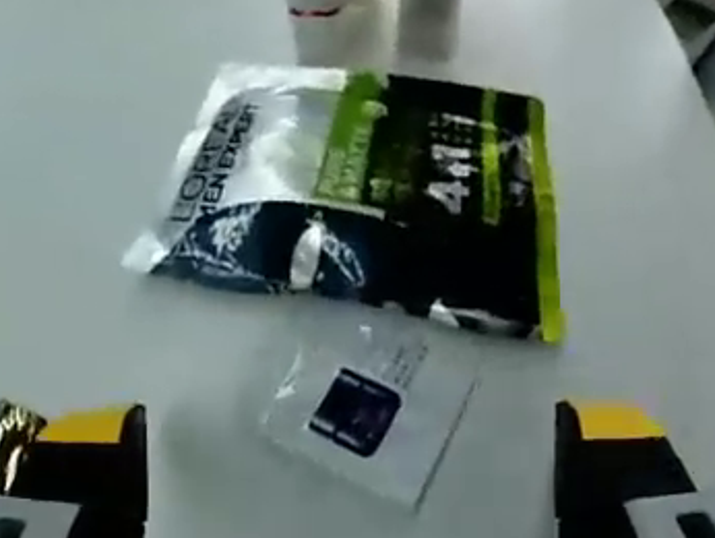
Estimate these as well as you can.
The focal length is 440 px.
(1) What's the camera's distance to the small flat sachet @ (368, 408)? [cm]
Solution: Around 13.4 cm.
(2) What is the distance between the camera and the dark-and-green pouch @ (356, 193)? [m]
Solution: 0.162 m from the camera.
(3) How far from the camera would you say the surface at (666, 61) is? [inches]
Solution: About 8.5 in.
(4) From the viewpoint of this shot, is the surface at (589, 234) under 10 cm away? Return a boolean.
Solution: False
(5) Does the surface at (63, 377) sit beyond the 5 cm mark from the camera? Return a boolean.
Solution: True
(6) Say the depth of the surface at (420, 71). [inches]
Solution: Depth: 7.8 in.
